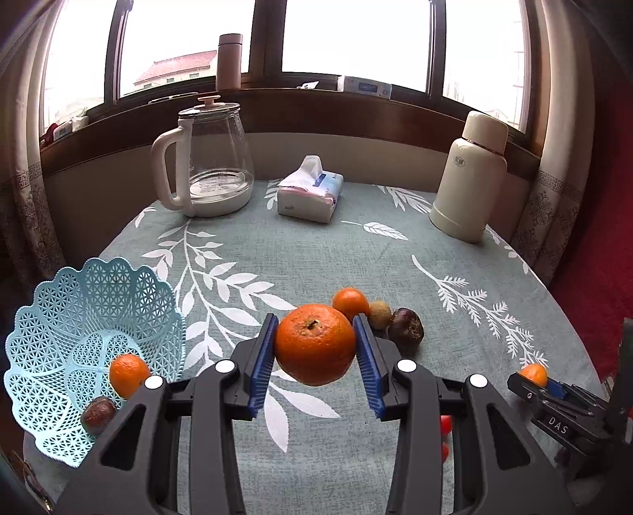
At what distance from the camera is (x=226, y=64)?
16.57 inches

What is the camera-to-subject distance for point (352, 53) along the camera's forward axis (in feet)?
1.79

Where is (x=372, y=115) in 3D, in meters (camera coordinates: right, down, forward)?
(0.148, -0.366, 0.527)

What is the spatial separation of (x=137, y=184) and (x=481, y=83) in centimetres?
119.2

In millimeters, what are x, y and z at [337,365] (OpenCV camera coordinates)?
(10, 45, 99)

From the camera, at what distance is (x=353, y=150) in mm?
578

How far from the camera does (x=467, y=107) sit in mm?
595

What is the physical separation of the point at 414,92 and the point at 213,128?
25.28 inches

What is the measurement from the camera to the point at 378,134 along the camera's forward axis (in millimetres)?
560

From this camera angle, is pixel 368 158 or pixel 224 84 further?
pixel 368 158

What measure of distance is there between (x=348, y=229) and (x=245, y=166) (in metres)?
0.21

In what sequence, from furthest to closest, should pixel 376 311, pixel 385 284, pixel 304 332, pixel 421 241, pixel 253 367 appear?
pixel 421 241 → pixel 385 284 → pixel 376 311 → pixel 304 332 → pixel 253 367

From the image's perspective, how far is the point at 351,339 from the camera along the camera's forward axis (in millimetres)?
104

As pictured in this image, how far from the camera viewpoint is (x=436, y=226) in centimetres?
44.2

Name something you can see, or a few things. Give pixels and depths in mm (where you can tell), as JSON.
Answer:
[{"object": "mandarin", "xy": [315, 344], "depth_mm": 97}, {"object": "blue basket", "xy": [47, 317]}]

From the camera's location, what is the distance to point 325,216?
0.39 metres

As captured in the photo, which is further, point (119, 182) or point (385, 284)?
point (119, 182)

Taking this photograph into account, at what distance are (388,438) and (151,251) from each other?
362 millimetres
